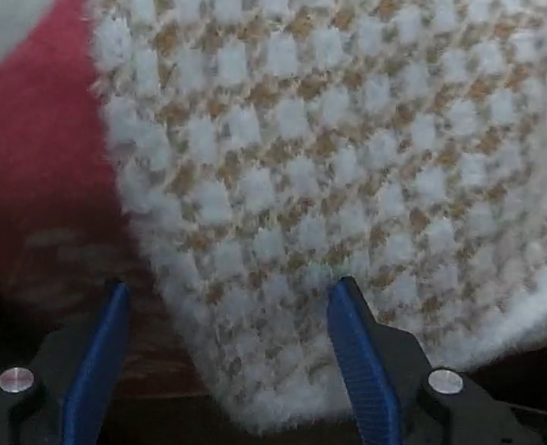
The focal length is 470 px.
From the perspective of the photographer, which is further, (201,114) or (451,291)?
(451,291)

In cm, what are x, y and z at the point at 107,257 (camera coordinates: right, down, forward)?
(-4.6, 1.0, 12.6)

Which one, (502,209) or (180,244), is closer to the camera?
(180,244)

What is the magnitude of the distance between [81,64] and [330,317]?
0.09 meters

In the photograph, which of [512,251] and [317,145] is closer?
[317,145]

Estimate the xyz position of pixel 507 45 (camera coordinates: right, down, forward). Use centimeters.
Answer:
(6.8, -4.8, 11.6)

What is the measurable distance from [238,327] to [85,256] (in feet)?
0.15

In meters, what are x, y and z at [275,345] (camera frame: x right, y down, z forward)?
(0.001, 0.034, 0.127)

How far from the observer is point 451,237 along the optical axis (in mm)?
127

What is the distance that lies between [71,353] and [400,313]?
0.288 feet

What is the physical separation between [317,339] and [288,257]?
29mm

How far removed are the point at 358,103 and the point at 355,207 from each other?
2.6cm

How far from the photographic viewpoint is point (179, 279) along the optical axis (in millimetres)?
112

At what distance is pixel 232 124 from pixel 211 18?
0.080 feet

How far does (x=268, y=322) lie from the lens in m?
0.12

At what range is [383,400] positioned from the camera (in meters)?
0.08

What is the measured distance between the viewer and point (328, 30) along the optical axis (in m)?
0.10

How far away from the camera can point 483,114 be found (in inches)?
4.68

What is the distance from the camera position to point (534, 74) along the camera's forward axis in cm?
12.1

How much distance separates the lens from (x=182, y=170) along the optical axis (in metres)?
0.10

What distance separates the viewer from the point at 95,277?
13.3cm
